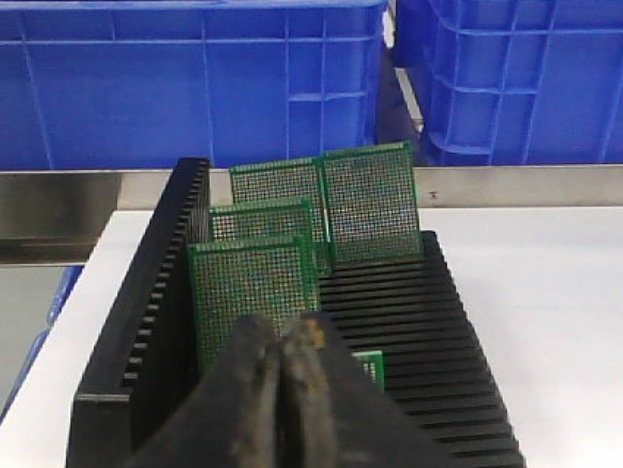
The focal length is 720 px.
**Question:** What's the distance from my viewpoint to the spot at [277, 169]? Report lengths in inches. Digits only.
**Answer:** 18

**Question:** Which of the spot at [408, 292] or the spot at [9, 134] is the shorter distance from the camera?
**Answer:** spot at [408, 292]

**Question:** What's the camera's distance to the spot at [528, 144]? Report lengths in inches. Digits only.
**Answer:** 24

